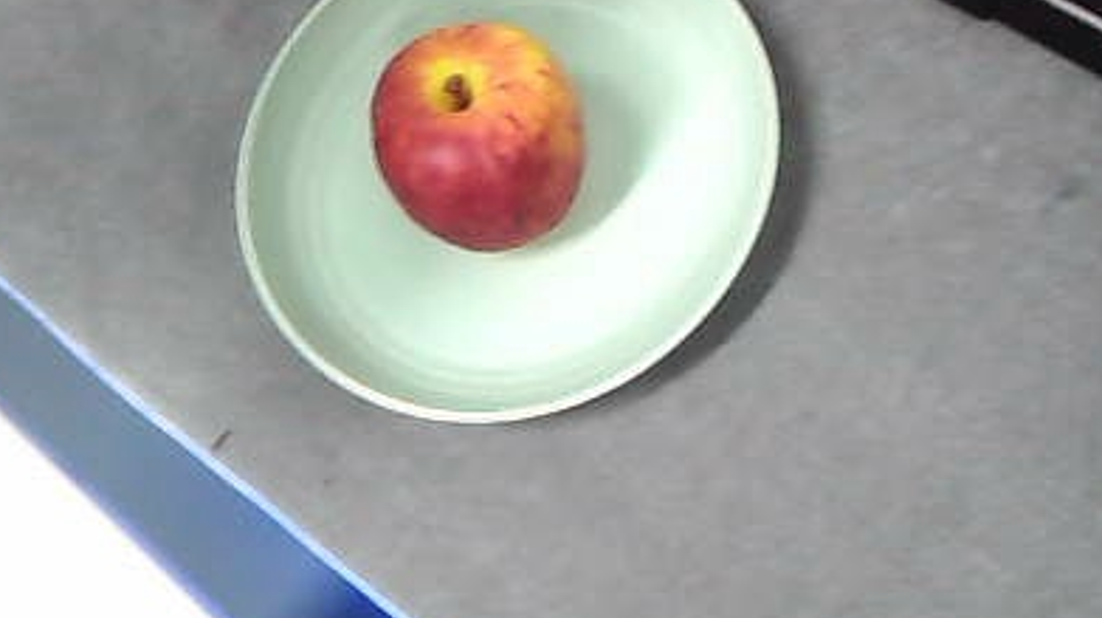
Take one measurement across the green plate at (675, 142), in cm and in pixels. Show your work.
Real size ≈ 19.7 cm
Edge pixels: (238, 166), (779, 166)
Size in pixels = 779 - 238 = 541 px
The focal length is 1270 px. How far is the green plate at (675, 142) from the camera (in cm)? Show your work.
Depth = focal length · real size / size in pixels = 1270 · 19.7 / 541 = 46.2 cm
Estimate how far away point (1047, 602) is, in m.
0.408
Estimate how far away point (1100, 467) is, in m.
0.414
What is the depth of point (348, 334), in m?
0.465
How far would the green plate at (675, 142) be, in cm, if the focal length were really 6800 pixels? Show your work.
Depth = focal length · real size / size in pixels = 6800 · 19.7 / 541 = 247.6 cm
